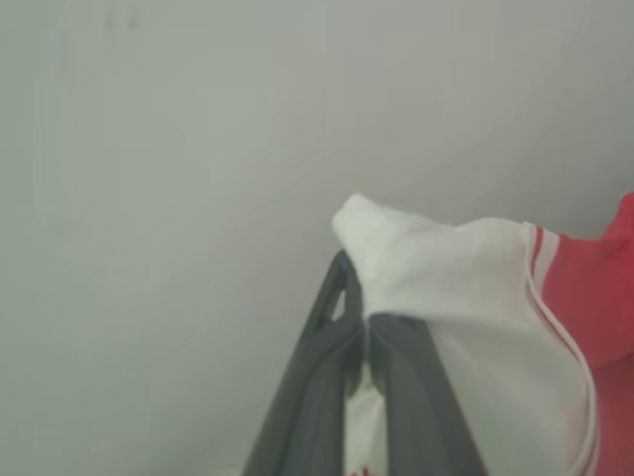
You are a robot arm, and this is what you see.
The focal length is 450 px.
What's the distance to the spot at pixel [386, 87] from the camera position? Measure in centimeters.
34.7 cm

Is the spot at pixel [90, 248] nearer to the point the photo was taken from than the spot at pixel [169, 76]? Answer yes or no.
no

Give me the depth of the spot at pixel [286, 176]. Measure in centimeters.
37.0 cm

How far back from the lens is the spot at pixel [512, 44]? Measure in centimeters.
34.8 cm

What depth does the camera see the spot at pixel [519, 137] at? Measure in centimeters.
39.7 cm

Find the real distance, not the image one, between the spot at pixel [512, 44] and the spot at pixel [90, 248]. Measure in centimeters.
37.2 cm

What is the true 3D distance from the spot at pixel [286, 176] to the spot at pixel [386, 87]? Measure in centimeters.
10.6 cm

